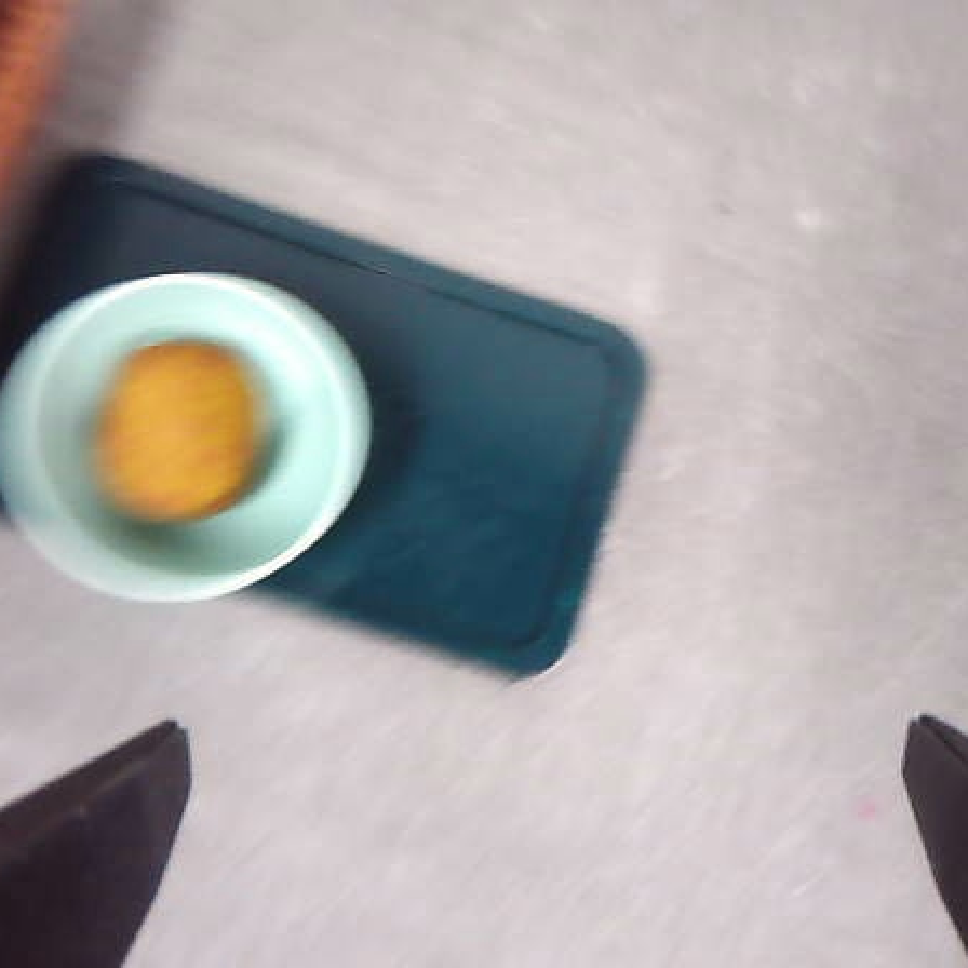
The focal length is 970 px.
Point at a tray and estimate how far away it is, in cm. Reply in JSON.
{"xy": [489, 478], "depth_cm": 41.5}
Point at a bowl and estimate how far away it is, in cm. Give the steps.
Position in the image: (310, 454)
Edge pixels: (181, 275), (181, 599)
Size in the image = 599 − 275 = 324 px
True size ≈ 11.9 cm
Distance from the camera = focal length × true size ÷ size in the image = 970 × 11.9 ÷ 324 = 35.6 cm
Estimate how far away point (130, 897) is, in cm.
10.9
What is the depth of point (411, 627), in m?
0.402
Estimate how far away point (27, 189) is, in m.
0.414
